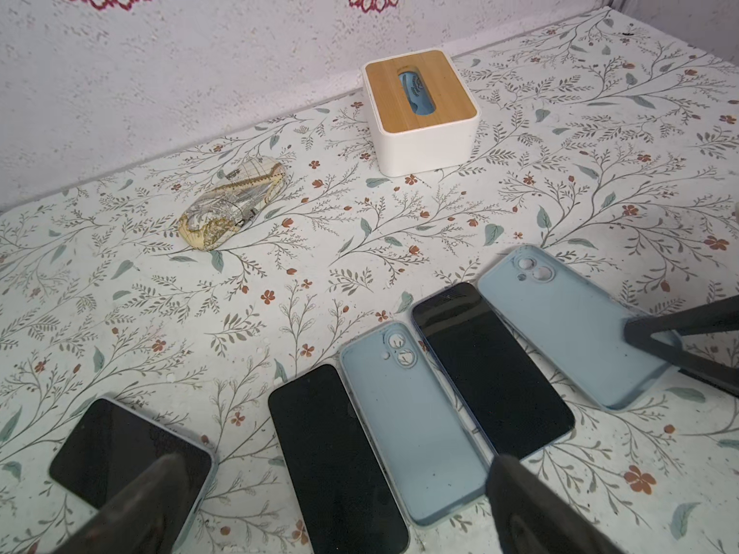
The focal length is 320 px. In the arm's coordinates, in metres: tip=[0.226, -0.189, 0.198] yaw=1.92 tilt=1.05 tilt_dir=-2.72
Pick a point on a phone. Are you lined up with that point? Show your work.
Phone: at (355, 526)
Where the gripper would land, going straight down: (364, 502)
Offset right in the picture ≈ -0.007 m
Offset up in the picture ≈ -0.014 m
Picture right, in the arm's axes = (cos(yaw), sin(yaw)) = (cos(1.92), sin(1.92)) = (-0.342, 0.940)
Picture up, in the arm's axes = (-sin(yaw), cos(yaw)) = (-0.940, -0.342)
Move = offset right × picture right + offset up × picture up = -0.007 × (-0.342, 0.940) + (-0.014) × (-0.940, -0.342) = (0.016, -0.002) m
Target = tip + move = (0.226, -0.189) + (0.016, -0.002) = (0.242, -0.191) m
Length of the move = √(0.016² + (-0.002)²) = 0.016 m
Lined up (within 0.02 m)? 0.016 < 0.02, so yes
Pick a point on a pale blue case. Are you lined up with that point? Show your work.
Pale blue case: at (423, 443)
Where the gripper would land, going straight down: (364, 502)
Offset right in the picture ≈ 0.050 m
Offset up in the picture ≈ 0.039 m
Picture right, in the arm's axes = (cos(yaw), sin(yaw)) = (cos(1.92), sin(1.92)) = (-0.342, 0.940)
Picture up, in the arm's axes = (-sin(yaw), cos(yaw)) = (-0.940, -0.342)
Move = offset right × picture right + offset up × picture up = 0.050 × (-0.342, 0.940) + 0.039 × (-0.940, -0.342) = (-0.054, 0.034) m
Target = tip + move = (0.226, -0.189) + (-0.054, 0.034) = (0.172, -0.155) m
Length of the move = √((-0.054)² + 0.034²) = 0.064 m
Lined up (within 0.02 m)? 0.064 ≥ 0.02, so no
